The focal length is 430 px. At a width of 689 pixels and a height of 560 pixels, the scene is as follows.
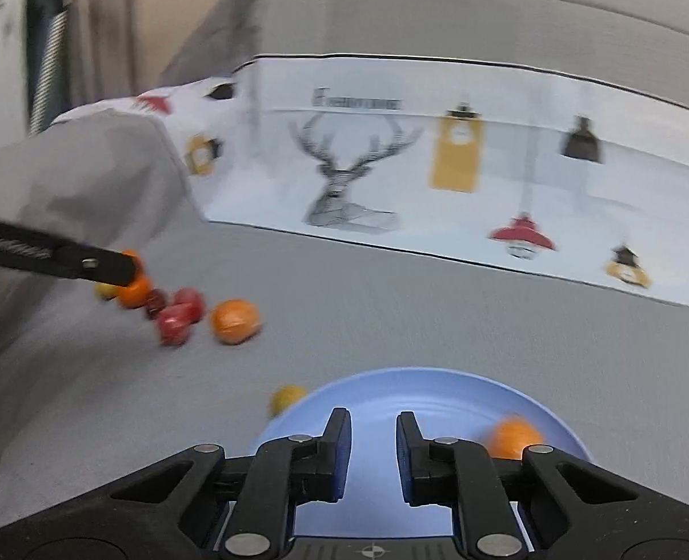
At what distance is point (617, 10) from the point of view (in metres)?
0.44

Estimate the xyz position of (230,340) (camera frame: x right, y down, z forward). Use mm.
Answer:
(-94, 49, 342)

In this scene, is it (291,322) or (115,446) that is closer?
(115,446)

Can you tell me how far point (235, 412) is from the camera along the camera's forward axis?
0.929 feet

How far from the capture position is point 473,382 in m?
0.27

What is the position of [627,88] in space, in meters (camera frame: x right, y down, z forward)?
(0.382, -0.280, 0.457)

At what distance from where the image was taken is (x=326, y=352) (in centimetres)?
34.0

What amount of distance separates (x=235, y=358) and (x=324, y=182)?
0.34 meters

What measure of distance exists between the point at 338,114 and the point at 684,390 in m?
0.56

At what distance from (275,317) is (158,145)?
294 millimetres

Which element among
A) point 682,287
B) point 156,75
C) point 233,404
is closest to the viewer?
point 233,404

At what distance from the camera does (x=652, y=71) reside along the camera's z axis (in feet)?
1.44

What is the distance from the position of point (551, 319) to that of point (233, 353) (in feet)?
0.95

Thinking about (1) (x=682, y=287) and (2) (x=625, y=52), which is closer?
(1) (x=682, y=287)

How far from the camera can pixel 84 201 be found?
40.2 cm

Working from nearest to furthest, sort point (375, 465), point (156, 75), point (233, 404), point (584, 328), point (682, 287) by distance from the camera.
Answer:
1. point (375, 465)
2. point (233, 404)
3. point (584, 328)
4. point (682, 287)
5. point (156, 75)

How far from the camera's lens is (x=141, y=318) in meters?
0.38

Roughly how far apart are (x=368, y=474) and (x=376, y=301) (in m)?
0.19

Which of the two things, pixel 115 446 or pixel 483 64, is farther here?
pixel 483 64

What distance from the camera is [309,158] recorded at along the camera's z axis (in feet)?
2.05

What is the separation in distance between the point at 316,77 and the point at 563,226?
16.36 inches

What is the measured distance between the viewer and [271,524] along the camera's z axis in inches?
2.37

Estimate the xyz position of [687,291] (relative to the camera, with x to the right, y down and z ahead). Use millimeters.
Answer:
(417, 2, 401)
